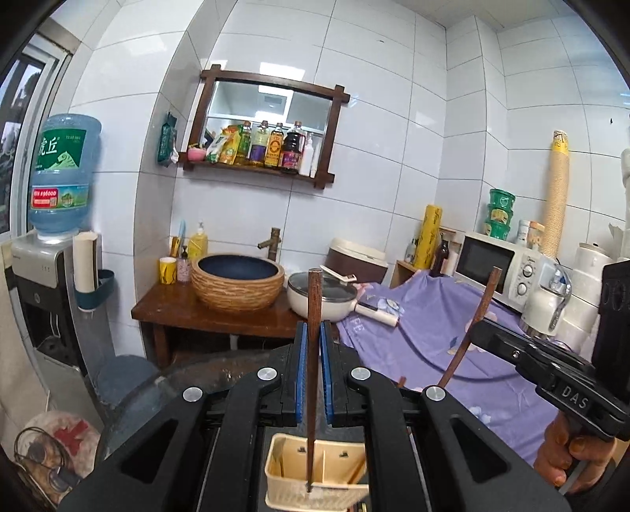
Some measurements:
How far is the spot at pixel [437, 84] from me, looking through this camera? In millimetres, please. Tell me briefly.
Roughly 1139mm.

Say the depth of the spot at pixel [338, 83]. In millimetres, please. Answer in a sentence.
Its depth is about 1044mm.

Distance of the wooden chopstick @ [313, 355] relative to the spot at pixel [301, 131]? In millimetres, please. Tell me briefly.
Best guess: 1114mm.

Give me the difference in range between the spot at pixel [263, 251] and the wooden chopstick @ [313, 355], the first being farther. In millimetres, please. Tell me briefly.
About 1094mm.

